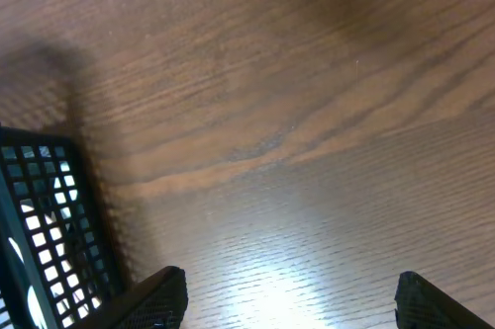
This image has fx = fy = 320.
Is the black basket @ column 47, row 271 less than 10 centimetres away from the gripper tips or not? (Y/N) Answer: N
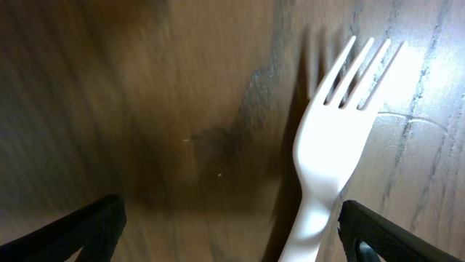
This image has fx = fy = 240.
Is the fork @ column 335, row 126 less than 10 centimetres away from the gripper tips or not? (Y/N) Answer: Y
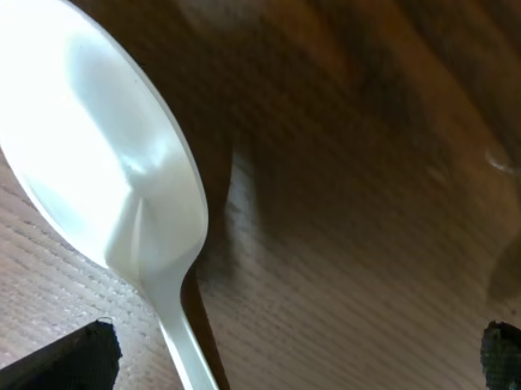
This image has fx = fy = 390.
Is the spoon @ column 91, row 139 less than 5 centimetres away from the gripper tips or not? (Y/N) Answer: N
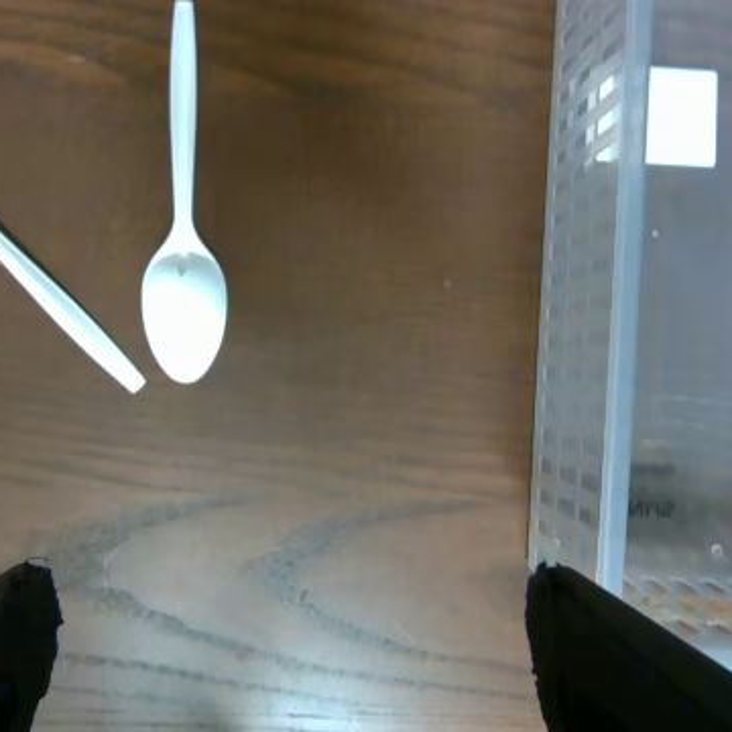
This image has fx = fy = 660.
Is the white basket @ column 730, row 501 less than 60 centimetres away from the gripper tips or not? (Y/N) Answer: Y
